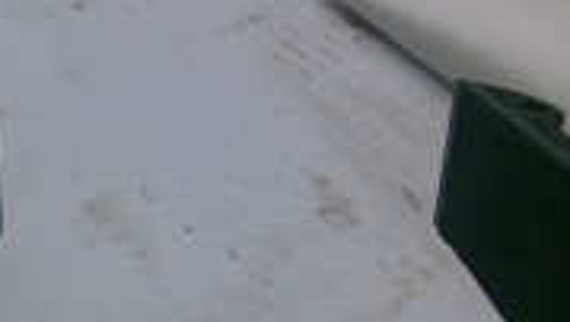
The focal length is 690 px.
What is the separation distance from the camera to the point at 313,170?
23.4 centimetres

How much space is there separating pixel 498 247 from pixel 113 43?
178mm

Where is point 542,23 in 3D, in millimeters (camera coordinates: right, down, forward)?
(120, -66, 351)

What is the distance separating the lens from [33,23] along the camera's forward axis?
236 millimetres

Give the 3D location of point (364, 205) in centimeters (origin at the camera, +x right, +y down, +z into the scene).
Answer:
(2.4, 1.4, 23.1)

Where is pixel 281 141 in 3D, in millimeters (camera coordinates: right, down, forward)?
(-2, -7, 239)

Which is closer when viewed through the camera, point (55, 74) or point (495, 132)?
point (495, 132)

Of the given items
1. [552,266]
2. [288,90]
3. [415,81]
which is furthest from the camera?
[415,81]

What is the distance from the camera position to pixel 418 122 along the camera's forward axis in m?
0.276

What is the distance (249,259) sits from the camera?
0.643 feet

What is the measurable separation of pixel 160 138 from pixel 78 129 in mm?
27

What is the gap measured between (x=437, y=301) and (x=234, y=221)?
0.206 ft

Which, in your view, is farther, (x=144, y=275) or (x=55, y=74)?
(x=55, y=74)

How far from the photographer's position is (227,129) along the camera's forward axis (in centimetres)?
23.3

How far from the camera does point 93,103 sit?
217 mm

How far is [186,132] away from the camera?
224 mm

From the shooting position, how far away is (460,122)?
0.113 m

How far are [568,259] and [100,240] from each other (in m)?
0.124

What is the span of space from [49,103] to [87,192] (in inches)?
1.50

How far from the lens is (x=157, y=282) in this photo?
0.586 ft

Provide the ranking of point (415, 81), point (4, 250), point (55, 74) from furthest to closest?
point (415, 81) > point (55, 74) > point (4, 250)

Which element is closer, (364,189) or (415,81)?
(364,189)
